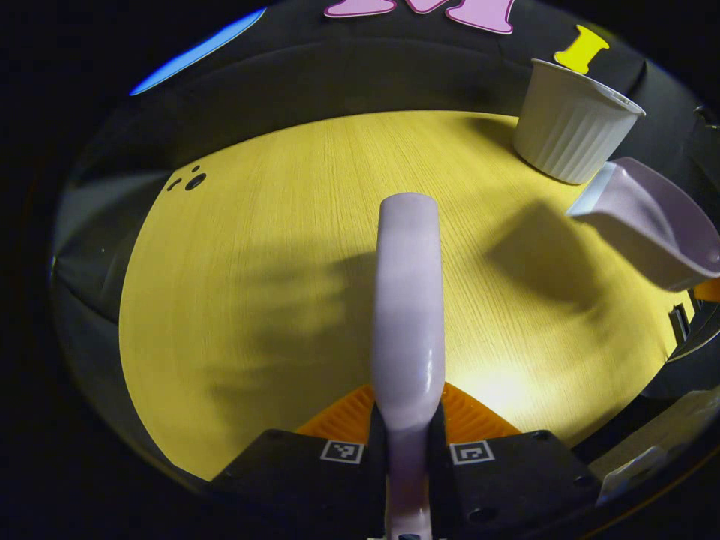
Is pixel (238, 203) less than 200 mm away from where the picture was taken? No
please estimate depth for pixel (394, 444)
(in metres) 0.090 m, roughly.
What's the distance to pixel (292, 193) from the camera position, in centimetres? The camera is 32.0 cm from pixel (292, 193).
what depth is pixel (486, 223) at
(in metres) Its depth is about 0.263 m.
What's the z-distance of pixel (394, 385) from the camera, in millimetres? Its depth is about 101 mm.
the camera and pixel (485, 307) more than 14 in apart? No
